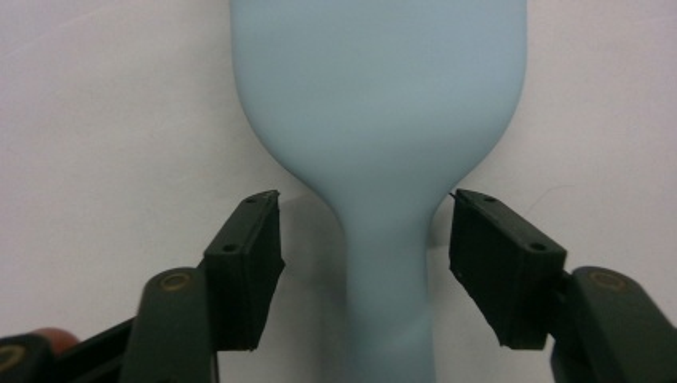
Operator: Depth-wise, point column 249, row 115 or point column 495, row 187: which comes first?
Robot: point column 249, row 115
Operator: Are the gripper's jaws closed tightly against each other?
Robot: No
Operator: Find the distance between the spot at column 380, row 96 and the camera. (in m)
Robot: 0.072
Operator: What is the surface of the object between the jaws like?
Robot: It looks smooth and plain, with no printed pattern.
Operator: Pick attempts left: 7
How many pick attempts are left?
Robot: There are 7 pick attempts left.
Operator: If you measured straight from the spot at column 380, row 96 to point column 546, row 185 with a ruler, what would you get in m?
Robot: 0.075
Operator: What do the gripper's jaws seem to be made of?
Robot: Dark plastic or metal
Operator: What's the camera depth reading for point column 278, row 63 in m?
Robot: 0.073
